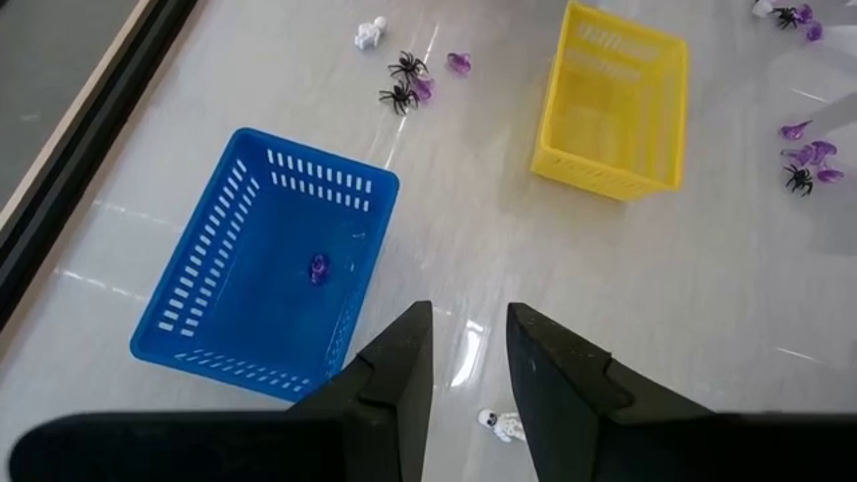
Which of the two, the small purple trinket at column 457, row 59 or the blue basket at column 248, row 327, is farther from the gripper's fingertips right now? The small purple trinket
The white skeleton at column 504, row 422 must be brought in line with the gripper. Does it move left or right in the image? Left
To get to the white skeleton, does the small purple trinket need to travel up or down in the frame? Down
